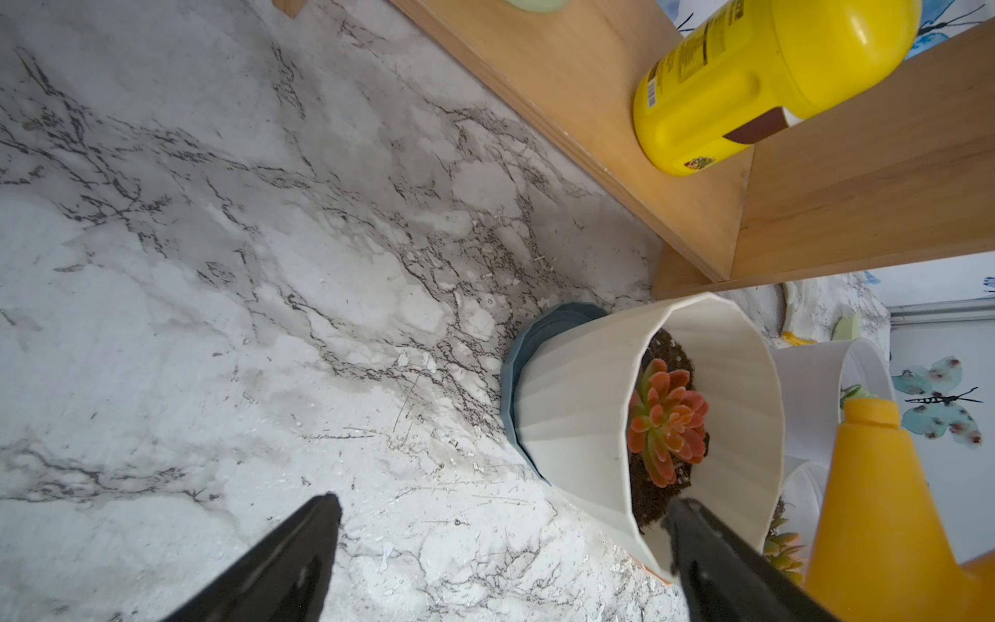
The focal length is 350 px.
The succulent near (668, 411): how far in front of the fingers, along the direction the hand points? Measure in mm.
Answer:
84 millimeters
State the lateral offset of the succulent near (668, 411) with respect to the gripper tips. Measure in mm.
Answer:
89 millimeters right
